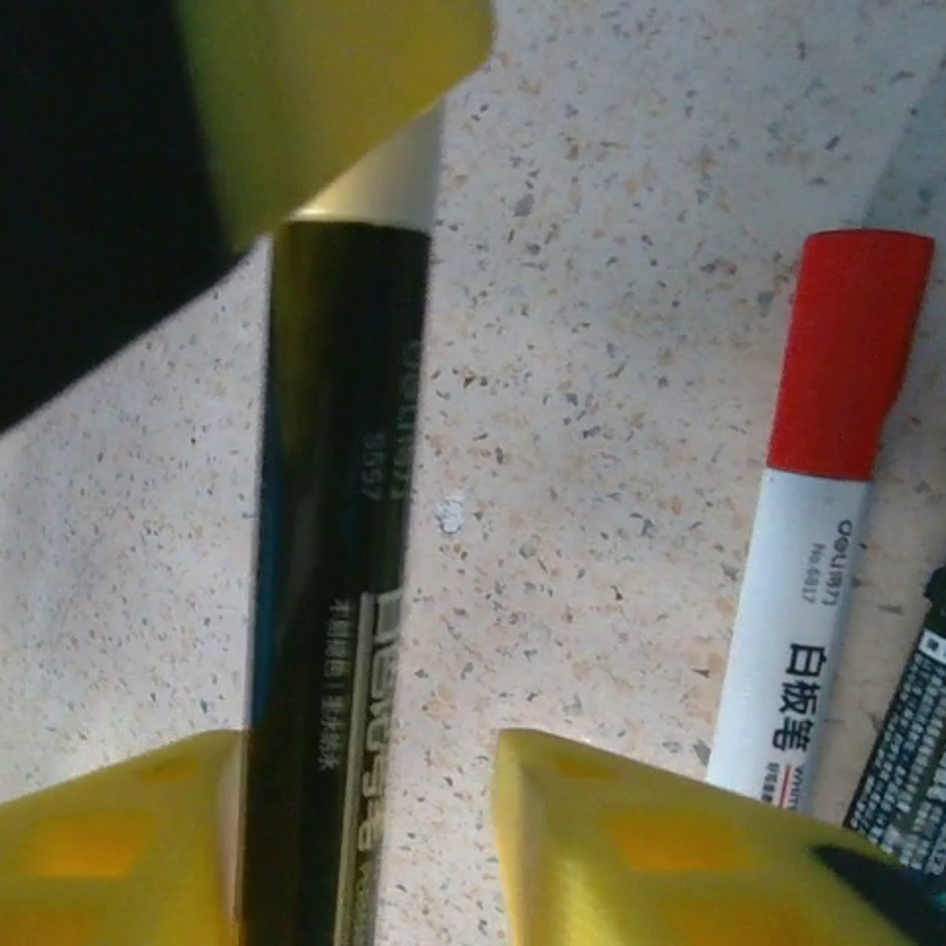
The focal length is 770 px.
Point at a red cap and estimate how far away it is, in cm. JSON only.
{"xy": [862, 276], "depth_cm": 11.6}
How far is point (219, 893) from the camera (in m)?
0.08
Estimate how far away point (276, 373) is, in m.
0.07
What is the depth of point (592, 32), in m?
0.15
